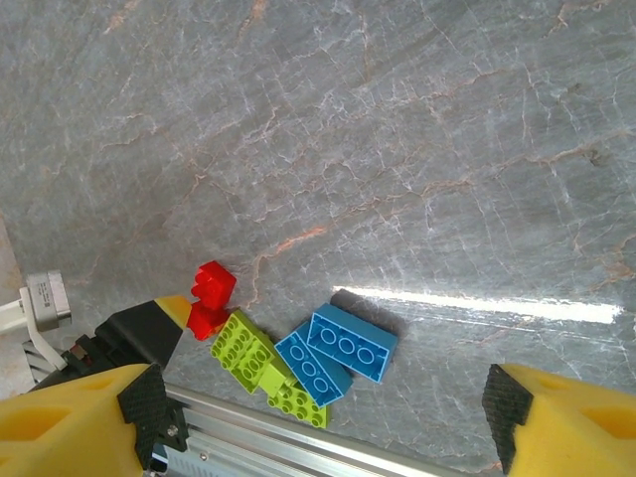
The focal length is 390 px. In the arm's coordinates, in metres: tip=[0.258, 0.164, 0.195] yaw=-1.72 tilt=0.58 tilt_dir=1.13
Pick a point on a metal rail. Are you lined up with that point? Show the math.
Metal rail: at (298, 437)
Where the gripper would land: (476, 220)
Gap right in the picture ≈ -0.138 m
Gap up in the picture ≈ -0.239 m
Picture right, in the arm's axes = (cos(yaw), sin(yaw)) = (cos(-1.72), sin(-1.72)) = (-0.149, -0.989)
Picture up, in the arm's axes = (-sin(yaw), cos(yaw)) = (0.989, -0.149)
Move = gap right × picture right + gap up × picture up = -0.138 × (-0.149, -0.989) + (-0.239) × (0.989, -0.149) = (-0.216, 0.172) m
Goal = tip + move = (0.258, 0.164) + (-0.216, 0.172) = (0.042, 0.336) m
Length of the move = √((-0.216)² + 0.172²) = 0.276 m
Lined up (within 0.02 m)? 0.276 ≥ 0.02, so no
